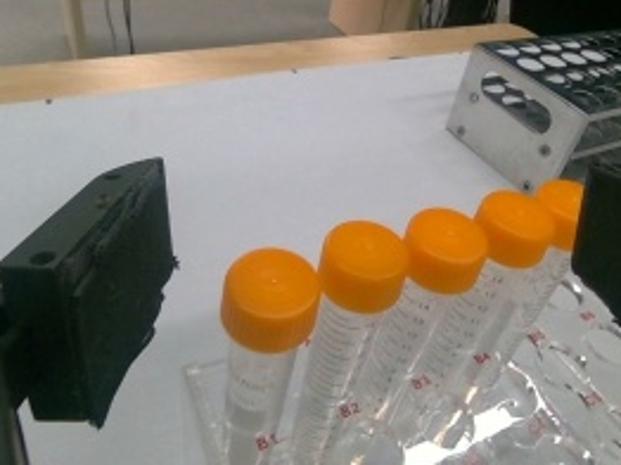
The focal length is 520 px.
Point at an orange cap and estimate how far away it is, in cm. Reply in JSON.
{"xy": [273, 281], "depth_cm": 10.9}
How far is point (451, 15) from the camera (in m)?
1.605
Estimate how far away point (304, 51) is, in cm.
54.7
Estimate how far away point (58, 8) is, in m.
2.195
